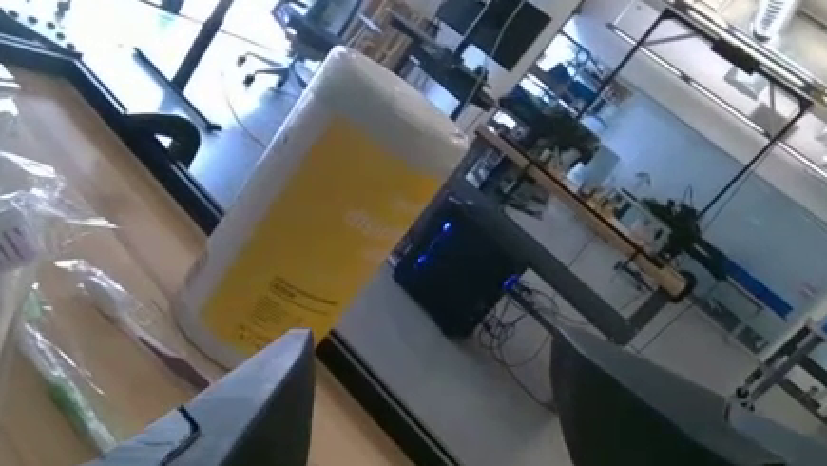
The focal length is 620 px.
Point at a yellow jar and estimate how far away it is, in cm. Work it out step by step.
Position in the image: (316, 213)
Endpoints: (247, 176), (377, 269)
Apparent size = √((377 - 247)² + (269 - 176)²) = 160 px
True size ≈ 10.4 cm
Depth = focal length × true size / apparent size = 620 × 10.4 / 160 = 40.3 cm
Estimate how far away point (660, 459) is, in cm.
7.2
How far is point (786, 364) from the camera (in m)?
4.00
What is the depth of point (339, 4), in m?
4.15
